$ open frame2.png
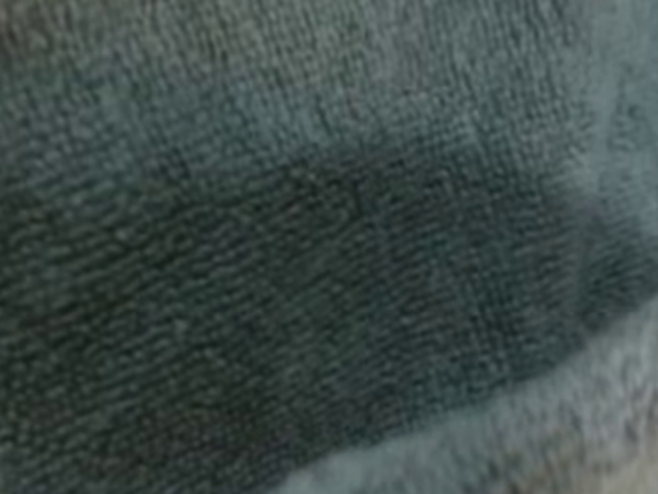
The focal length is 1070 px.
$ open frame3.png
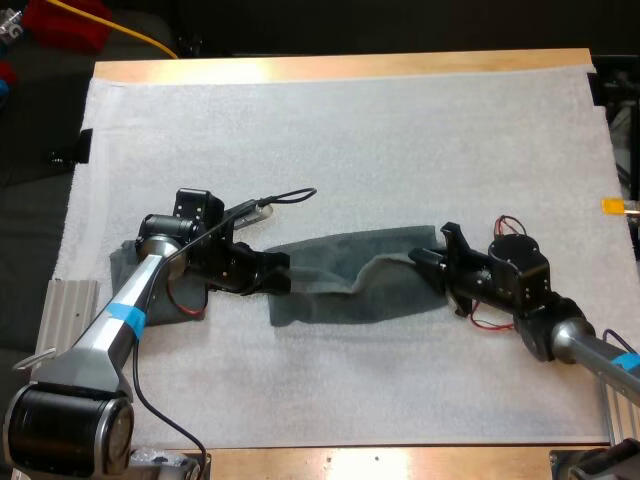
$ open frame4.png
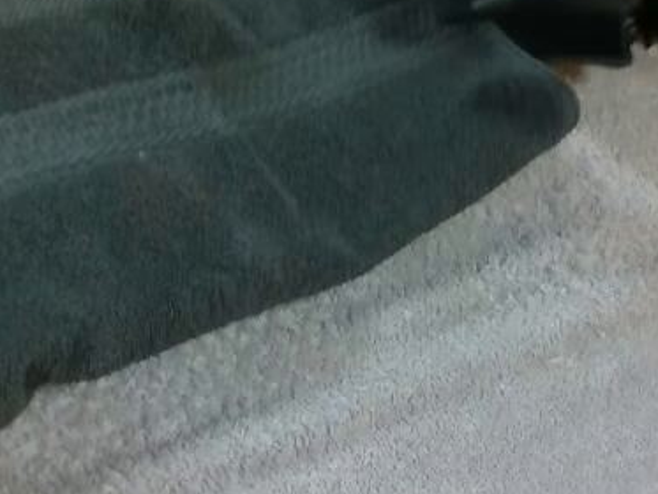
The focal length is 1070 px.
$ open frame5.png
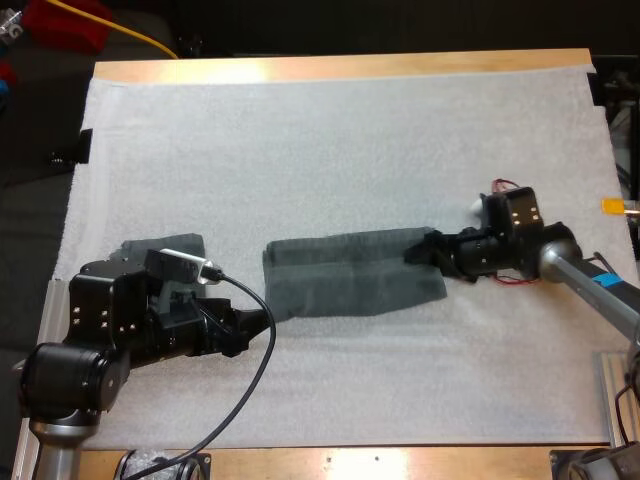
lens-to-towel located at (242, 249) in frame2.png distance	16 cm
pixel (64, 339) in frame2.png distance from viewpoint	15 cm
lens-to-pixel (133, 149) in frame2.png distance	15 cm
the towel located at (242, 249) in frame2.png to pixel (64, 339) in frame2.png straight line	3 cm
